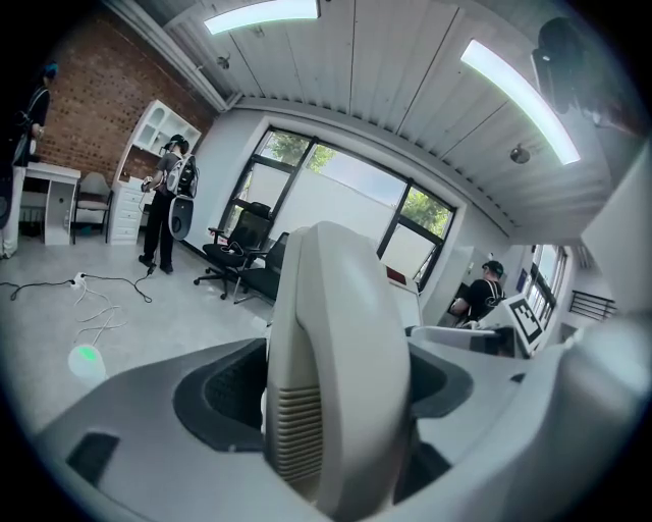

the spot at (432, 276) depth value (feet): 6.6
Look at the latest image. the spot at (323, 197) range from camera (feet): 7.5
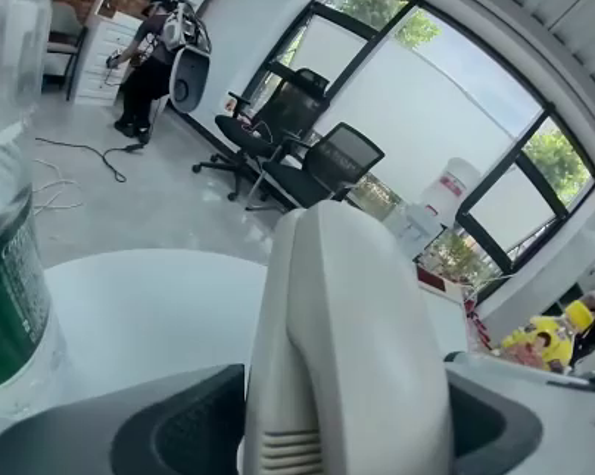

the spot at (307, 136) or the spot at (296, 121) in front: spot at (296, 121)
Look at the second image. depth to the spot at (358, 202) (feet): 7.3
